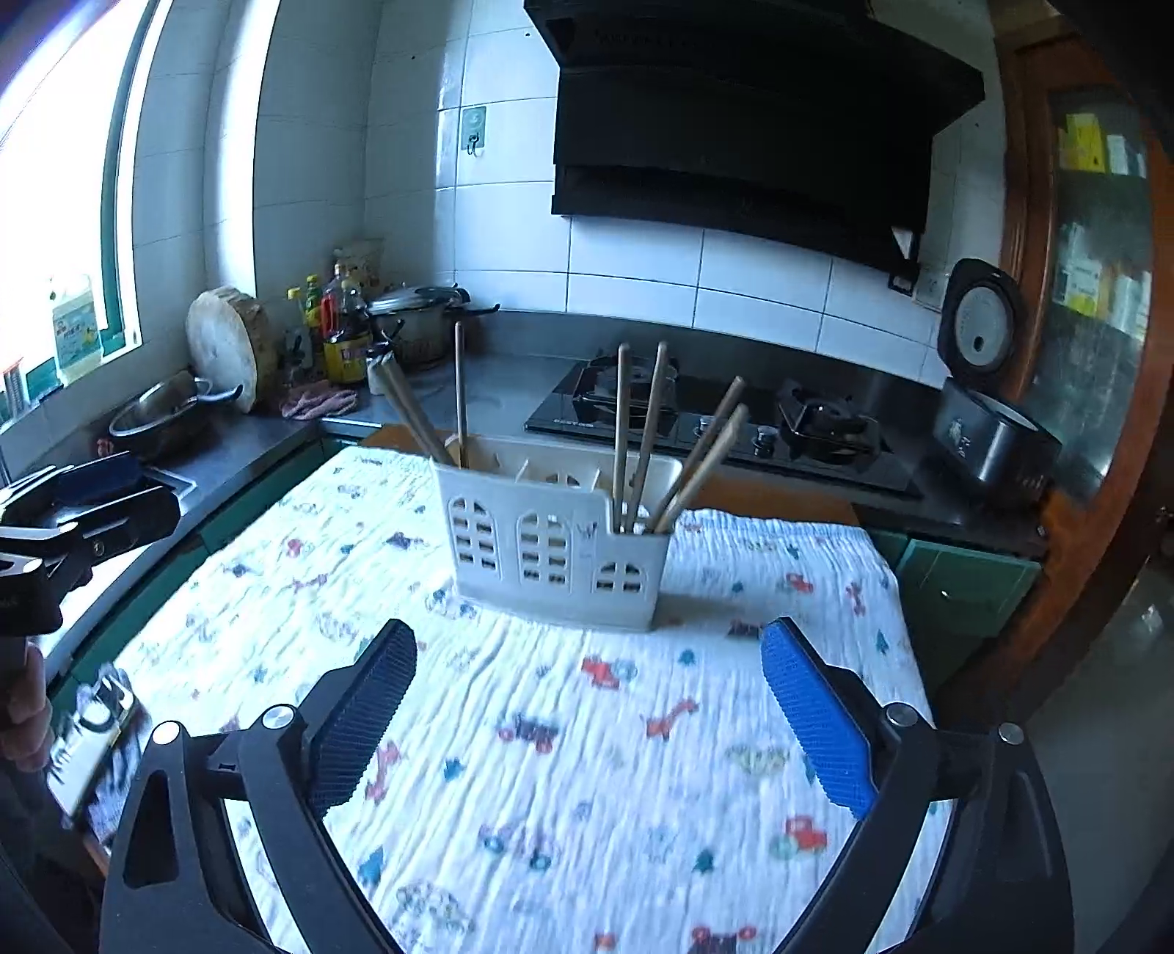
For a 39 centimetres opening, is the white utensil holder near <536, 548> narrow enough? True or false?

true

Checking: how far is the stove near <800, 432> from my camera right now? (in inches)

32.2 inches

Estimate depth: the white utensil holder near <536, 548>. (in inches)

13.9 inches

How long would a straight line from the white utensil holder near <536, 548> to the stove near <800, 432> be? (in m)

0.678 metres

